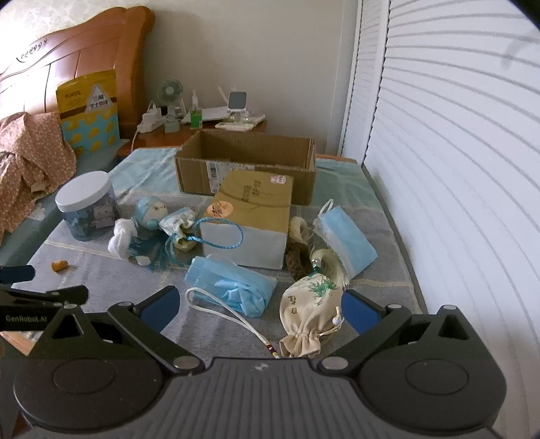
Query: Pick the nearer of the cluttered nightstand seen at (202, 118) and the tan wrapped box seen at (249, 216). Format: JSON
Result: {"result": "tan wrapped box"}
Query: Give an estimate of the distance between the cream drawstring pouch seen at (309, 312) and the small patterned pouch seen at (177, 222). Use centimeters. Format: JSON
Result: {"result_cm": 17.4}
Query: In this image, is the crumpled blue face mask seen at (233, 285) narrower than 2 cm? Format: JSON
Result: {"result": false}
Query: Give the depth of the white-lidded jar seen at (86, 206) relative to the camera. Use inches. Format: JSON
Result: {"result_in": 11.5}
